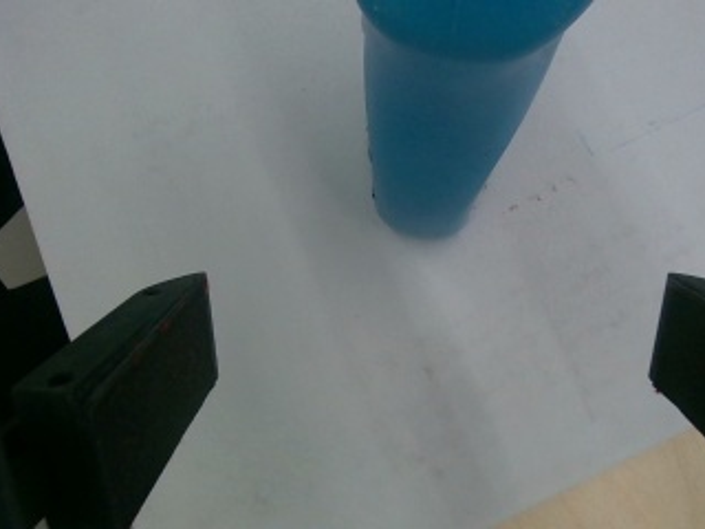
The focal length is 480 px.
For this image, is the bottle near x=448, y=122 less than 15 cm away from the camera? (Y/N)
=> Y
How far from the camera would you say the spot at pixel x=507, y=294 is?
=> About 20.7 cm from the camera.
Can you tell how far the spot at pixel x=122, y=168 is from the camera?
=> Roughly 23.6 cm.
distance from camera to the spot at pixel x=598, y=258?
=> Maybe 20.6 cm.
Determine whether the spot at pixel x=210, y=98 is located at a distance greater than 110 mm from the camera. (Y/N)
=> Y
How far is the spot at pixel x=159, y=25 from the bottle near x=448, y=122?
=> Looks like 21.1 cm.
